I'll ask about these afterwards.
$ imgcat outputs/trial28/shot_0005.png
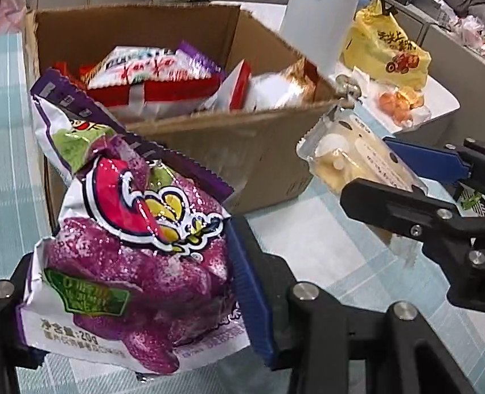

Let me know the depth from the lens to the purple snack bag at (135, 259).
0.090 m
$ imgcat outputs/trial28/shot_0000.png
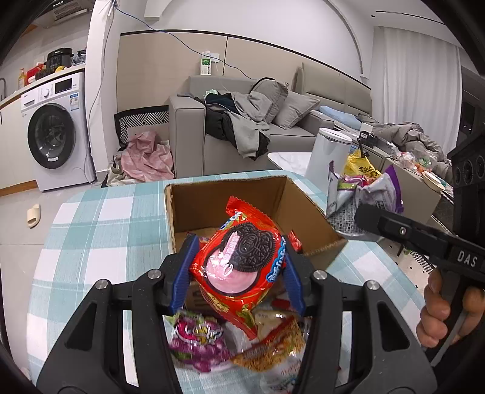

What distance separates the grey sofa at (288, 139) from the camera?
1.618 m
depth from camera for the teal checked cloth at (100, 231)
0.332 m
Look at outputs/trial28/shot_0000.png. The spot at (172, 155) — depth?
1.606 m
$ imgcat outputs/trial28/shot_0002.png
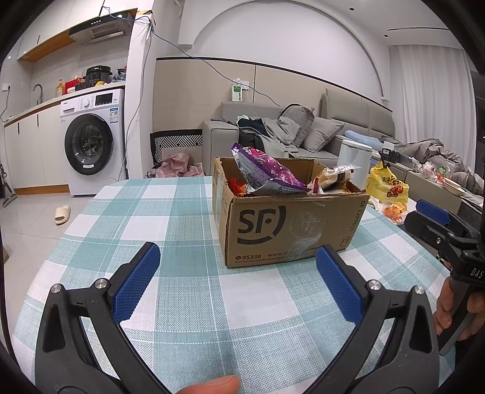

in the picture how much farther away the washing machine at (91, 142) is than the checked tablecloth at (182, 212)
0.838 m
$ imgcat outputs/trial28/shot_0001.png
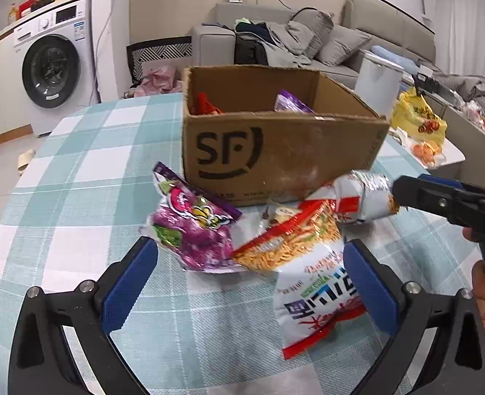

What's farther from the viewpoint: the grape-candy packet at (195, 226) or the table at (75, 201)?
the table
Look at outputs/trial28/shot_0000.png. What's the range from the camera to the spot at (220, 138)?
1.309 m
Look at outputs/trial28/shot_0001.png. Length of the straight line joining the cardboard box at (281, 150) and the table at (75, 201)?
0.283 m
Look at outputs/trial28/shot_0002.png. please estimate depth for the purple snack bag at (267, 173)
0.217 m
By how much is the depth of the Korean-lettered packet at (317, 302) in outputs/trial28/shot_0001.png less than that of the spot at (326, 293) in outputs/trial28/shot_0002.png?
0.068 m
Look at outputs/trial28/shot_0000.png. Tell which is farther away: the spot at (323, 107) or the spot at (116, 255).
the spot at (323, 107)
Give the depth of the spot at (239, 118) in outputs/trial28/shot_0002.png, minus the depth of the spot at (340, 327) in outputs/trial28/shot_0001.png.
1.765 m
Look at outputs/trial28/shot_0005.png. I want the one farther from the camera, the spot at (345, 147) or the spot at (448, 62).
the spot at (448, 62)
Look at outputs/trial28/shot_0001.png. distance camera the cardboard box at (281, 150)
0.214 m
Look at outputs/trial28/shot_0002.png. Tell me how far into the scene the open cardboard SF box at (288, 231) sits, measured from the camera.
0.248 m
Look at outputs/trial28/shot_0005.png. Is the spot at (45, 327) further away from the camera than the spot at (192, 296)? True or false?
false
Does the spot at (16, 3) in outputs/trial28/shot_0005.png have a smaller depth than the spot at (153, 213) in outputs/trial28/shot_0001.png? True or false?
false
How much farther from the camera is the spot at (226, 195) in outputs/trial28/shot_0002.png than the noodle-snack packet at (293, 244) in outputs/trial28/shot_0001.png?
0.077 m
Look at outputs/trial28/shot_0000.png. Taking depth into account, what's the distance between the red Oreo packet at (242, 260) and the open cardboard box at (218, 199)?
0.246 m
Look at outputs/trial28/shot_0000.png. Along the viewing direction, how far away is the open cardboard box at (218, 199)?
0.339 m
